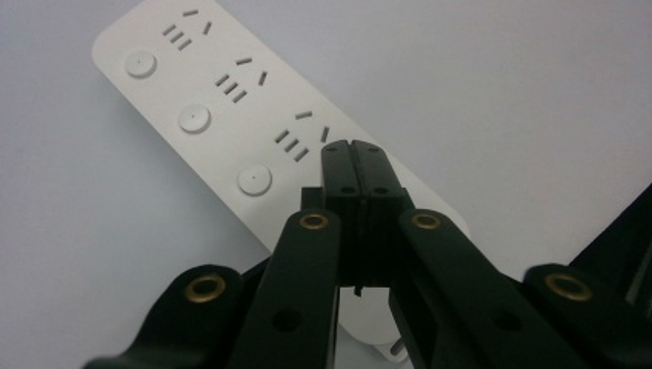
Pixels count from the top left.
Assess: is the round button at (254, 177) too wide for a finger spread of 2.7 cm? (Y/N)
N

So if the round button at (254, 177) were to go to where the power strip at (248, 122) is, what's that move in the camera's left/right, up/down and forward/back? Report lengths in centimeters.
left: 0.5; up: 2.6; forward: 0.9

